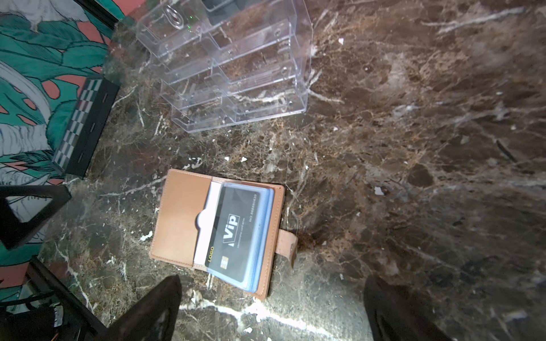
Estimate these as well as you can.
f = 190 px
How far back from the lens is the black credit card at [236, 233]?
In this image, the depth of the black credit card at [236, 233] is roughly 20.7 cm.
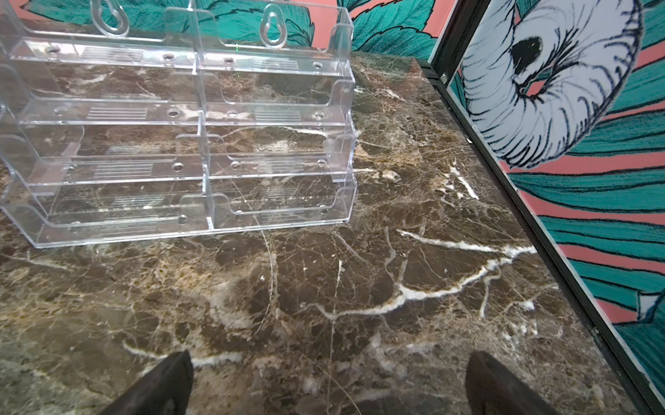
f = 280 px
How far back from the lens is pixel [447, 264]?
In this image, the depth of pixel [447, 264] is roughly 20.6 cm.
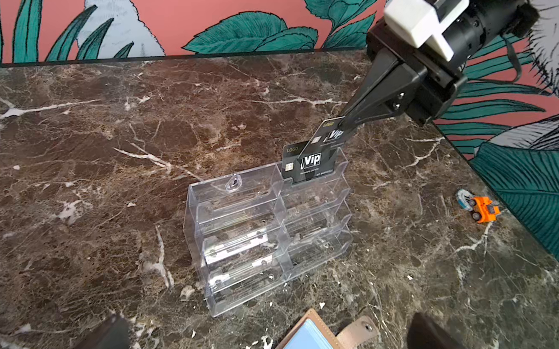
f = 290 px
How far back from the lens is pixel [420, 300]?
In this image, the depth of pixel [420, 300] is roughly 40.9 cm.
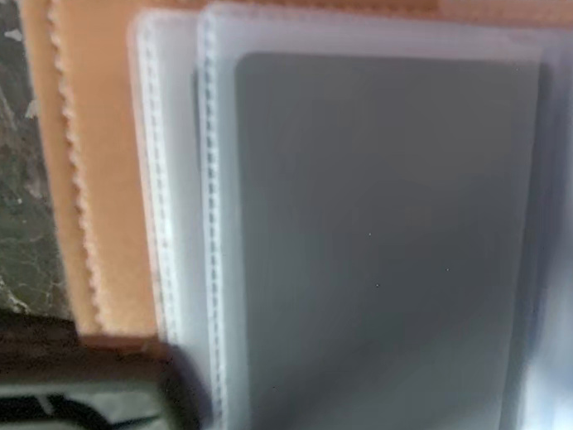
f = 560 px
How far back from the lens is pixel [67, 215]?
In this image, the depth of pixel [67, 215] is roughly 10.2 cm.
